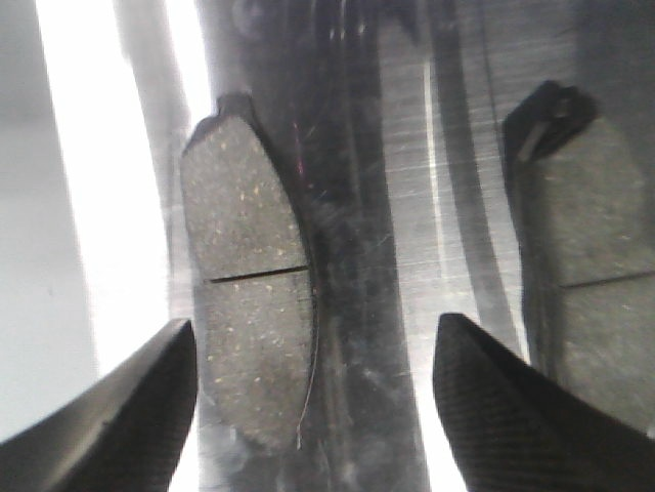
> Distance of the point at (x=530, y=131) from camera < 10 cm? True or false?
False.
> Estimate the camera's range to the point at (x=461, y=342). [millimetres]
104 mm.
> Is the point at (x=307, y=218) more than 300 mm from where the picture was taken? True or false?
False.
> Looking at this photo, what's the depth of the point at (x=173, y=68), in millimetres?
163 mm.
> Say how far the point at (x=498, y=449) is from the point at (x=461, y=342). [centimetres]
2.2 cm.
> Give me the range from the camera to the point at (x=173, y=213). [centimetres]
16.7 cm.
